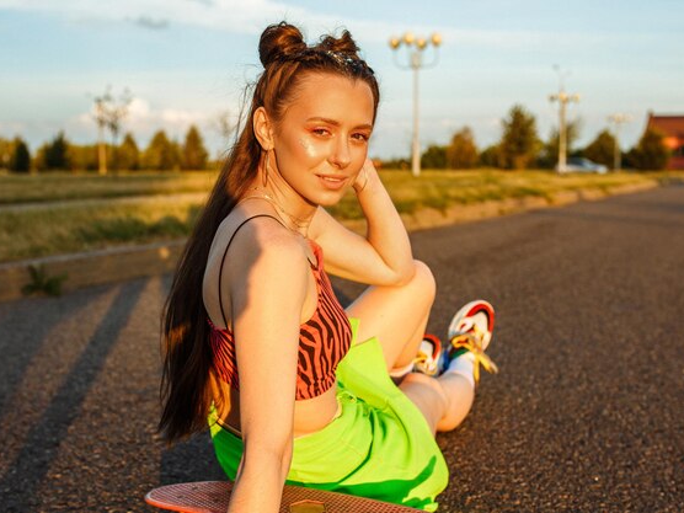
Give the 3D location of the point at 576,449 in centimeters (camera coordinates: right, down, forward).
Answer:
(83, 68, 297)

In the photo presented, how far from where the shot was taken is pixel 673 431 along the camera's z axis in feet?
10.4

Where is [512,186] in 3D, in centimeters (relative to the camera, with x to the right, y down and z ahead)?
(405, -167, 2004)

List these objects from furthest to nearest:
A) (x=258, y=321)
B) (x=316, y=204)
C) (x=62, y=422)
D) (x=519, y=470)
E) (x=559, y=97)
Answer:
(x=559, y=97) > (x=62, y=422) > (x=519, y=470) > (x=316, y=204) > (x=258, y=321)

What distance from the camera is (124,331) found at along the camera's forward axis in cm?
491

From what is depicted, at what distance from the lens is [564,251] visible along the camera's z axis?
9.19m

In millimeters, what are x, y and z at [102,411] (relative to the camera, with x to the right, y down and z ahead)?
(-977, 633, 3423)

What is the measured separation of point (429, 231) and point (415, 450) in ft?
29.3

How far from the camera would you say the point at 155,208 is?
9802 millimetres

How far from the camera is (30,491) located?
2601 mm

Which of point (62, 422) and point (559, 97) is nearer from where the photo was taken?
point (62, 422)

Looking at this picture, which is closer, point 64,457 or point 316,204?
point 316,204

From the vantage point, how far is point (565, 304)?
592 cm

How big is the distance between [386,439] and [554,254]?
23.2 feet

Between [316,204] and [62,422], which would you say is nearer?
[316,204]

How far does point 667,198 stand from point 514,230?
537 inches

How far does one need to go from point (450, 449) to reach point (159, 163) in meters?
54.8

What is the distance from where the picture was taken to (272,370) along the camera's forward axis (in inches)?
63.5

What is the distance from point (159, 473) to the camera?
2.76m

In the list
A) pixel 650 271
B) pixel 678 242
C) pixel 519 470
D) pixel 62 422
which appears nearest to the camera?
pixel 519 470

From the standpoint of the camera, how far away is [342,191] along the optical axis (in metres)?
2.04

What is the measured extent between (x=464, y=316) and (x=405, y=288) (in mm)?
550

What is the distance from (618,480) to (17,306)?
4.28 metres
